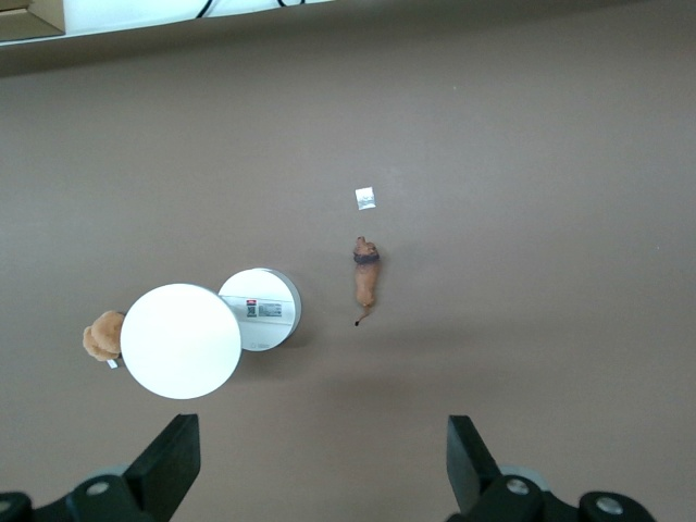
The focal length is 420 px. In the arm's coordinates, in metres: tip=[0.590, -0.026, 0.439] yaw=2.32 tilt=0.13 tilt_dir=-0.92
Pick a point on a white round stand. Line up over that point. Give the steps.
White round stand: pixel (179, 332)
Spot straight below the gripper: (384, 284)
Error right in the picture ≈ -0.191 m
Error up in the picture ≈ -0.020 m
Picture right, in the arm's axes = (cos(yaw), sin(yaw)) = (cos(2.32), sin(2.32)) = (-0.681, 0.732)
Picture up, in the arm's axes = (-sin(yaw), cos(yaw)) = (-0.732, -0.681)
Move = error right * picture right + error up * picture up = -0.191 * (-0.681, 0.732) + (-0.020) * (-0.732, -0.681) = (0.145, -0.126) m
Target = tip + move = (0.590, -0.026) + (0.145, -0.126) = (0.735, -0.152) m
Distance to move = sqrt(0.145^2 + (-0.126)^2) = 0.192 m
Already lined up (within 0.02 m)? 0.192 >= 0.02, so no
